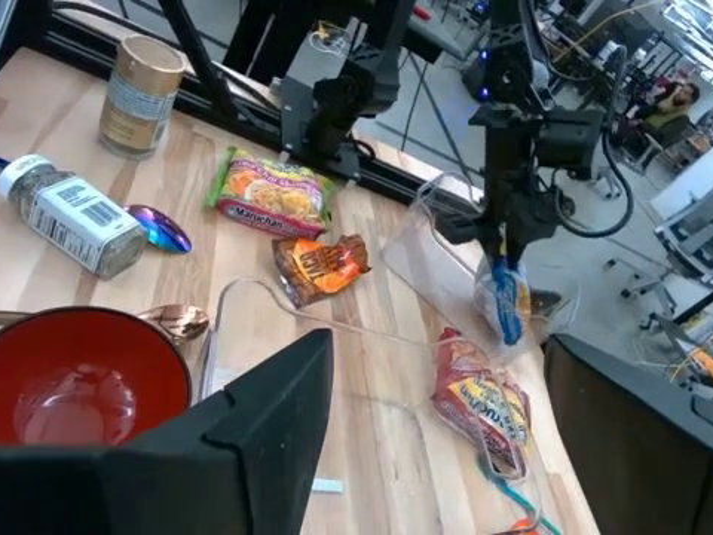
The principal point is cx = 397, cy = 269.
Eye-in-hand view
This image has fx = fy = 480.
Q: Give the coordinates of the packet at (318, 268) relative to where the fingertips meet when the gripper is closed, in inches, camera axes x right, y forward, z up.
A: (-3.9, 17.2, 0.8)
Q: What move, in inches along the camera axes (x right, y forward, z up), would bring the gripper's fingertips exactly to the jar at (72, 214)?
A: (-10.4, 10.4, 2.4)
